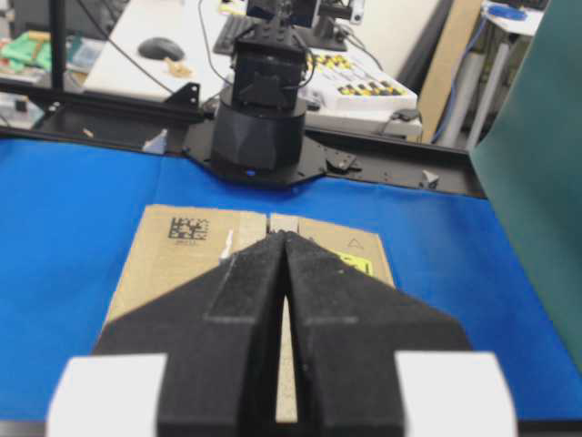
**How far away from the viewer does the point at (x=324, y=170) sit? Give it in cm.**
84.3

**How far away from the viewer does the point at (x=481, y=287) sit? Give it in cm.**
68.3

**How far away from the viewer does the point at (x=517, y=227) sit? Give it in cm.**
77.3

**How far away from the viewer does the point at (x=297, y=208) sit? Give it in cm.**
76.2

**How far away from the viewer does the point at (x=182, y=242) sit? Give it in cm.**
46.5

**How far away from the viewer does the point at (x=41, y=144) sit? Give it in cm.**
78.4

